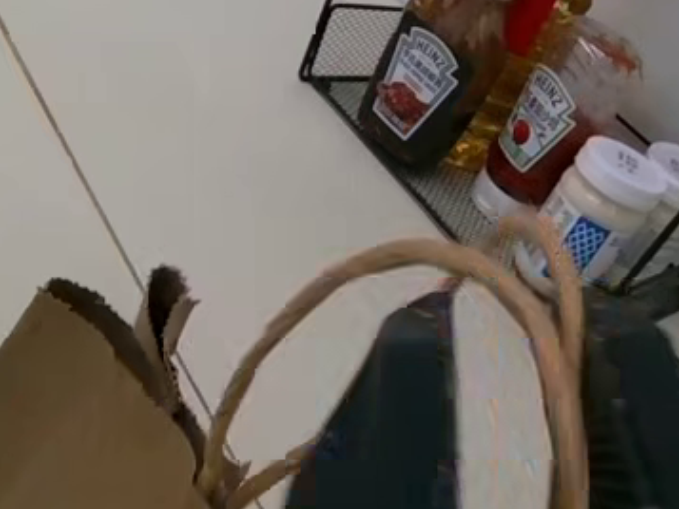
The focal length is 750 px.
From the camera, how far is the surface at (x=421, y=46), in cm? 48.7 centimeters
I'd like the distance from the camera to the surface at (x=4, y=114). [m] 0.425 meters
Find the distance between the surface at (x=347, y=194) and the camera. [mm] 486 millimeters
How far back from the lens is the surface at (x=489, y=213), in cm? 51.2 centimeters
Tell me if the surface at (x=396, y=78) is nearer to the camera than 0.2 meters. No
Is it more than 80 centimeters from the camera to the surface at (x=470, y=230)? No
